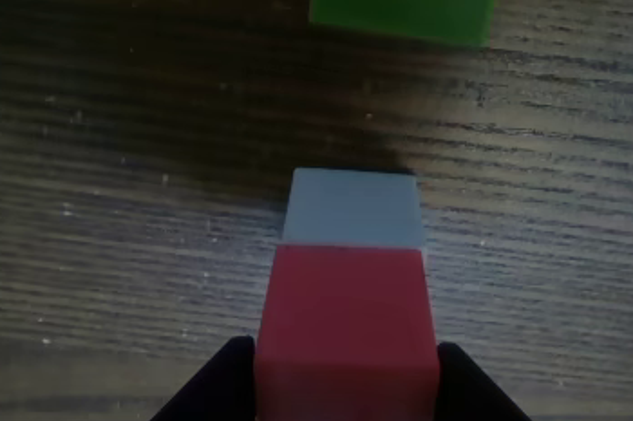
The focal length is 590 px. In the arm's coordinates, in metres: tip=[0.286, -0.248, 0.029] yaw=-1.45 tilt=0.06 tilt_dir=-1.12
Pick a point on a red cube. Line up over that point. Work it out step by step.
Red cube: at (346, 346)
Spot straight below the gripper: (337, 376)
Error right in the image ≈ 0.001 m
Error up in the image ≈ 0.016 m
Image right, in the arm's axes = (cos(yaw), sin(yaw)) = (cos(-1.45), sin(-1.45)) = (0.121, -0.993)
Image up, in the arm's axes = (-sin(yaw), cos(yaw)) = (0.993, 0.121)
Move = error right × image right + error up × image up = 0.001 × (0.121, -0.993) + 0.016 × (0.993, 0.121) = (0.016, 0.001) m
Target = tip + move = (0.286, -0.248) + (0.016, 0.001) = (0.302, -0.247) m
Distance to move = √(0.016² + 0.001²) = 0.016 m
Lined up to begin with (within 0.02 m)? 0.016 < 0.02, so yes
